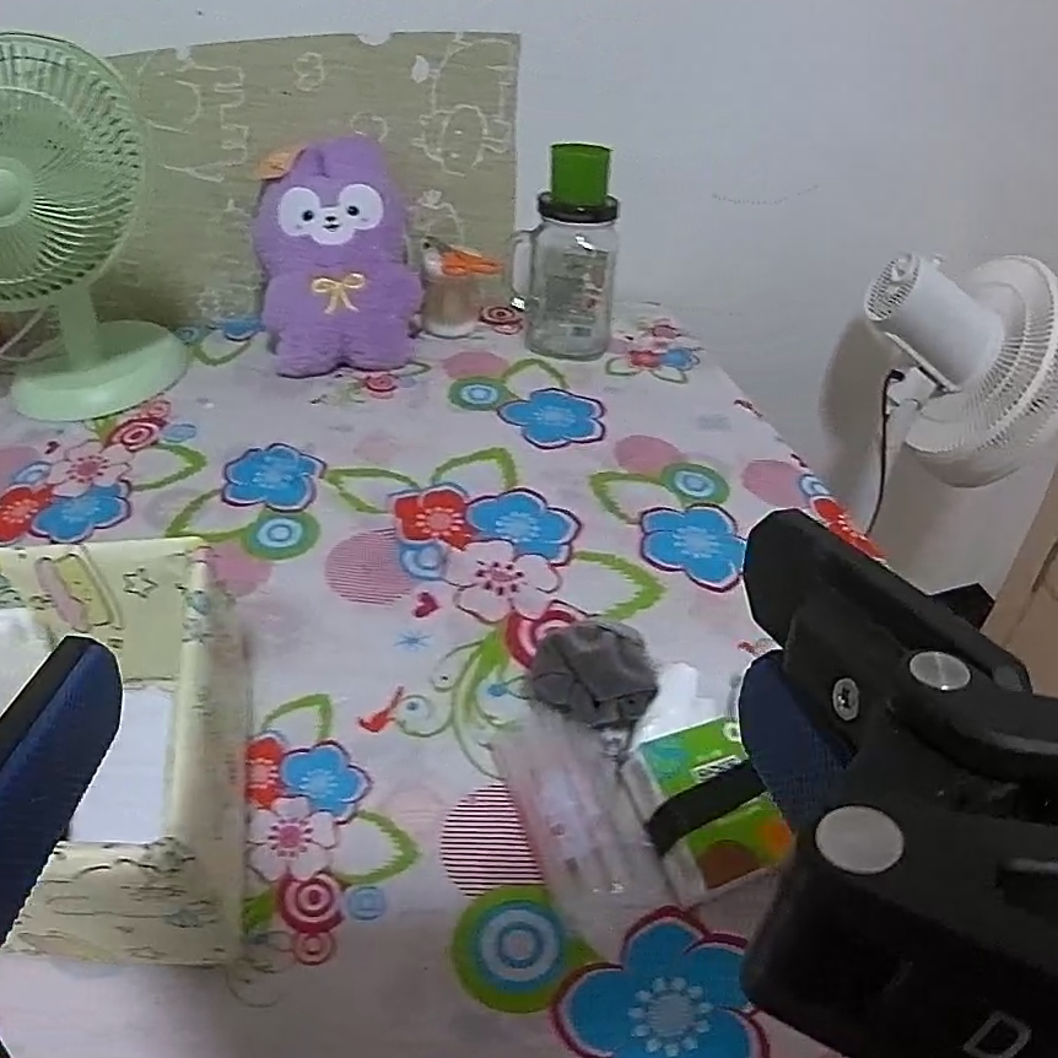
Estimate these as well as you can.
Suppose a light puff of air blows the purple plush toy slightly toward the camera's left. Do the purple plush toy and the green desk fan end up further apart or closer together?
closer together

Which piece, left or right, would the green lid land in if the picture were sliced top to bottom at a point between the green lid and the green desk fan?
right

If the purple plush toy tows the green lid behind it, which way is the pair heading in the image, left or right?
left

